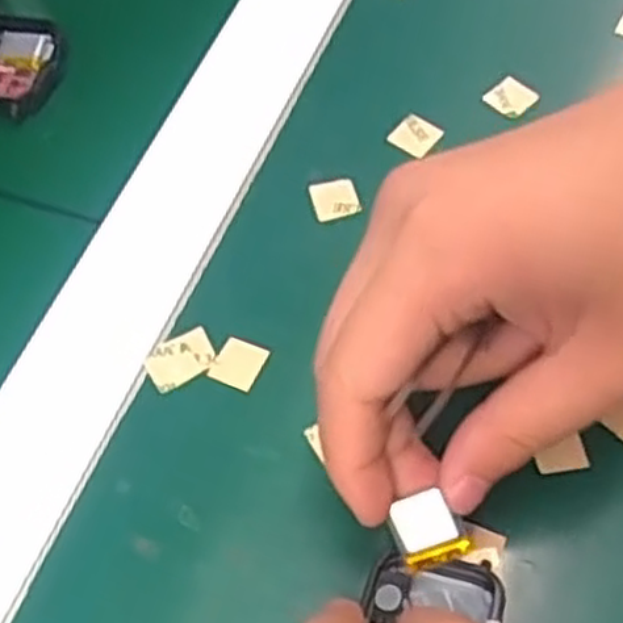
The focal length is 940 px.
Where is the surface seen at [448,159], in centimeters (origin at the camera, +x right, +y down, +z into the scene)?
(3.3, -3.6, 22.6)

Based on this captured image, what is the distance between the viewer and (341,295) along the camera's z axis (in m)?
0.239

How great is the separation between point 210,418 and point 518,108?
0.161 meters

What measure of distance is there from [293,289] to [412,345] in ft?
0.336

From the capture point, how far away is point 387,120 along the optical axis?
1.133 ft

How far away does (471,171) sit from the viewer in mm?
215

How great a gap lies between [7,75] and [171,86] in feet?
2.228

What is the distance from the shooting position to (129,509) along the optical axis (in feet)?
0.901

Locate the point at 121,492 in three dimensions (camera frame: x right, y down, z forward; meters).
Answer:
(-0.056, 0.054, 0.278)

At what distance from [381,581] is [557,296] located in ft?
0.315

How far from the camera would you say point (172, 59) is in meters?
1.034

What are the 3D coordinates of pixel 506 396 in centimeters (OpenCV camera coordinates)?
(4.9, 2.1, 23.1)

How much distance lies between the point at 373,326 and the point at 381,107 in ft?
0.519

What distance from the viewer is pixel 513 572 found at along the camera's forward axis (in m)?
0.258

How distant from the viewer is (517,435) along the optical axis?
8.98 inches

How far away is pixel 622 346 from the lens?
8.63 inches

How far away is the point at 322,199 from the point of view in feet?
1.086
